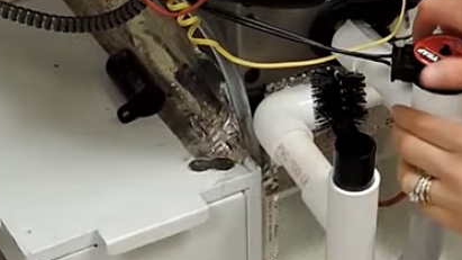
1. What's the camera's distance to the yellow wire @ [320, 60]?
~1.34m
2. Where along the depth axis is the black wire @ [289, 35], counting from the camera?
~1.30m
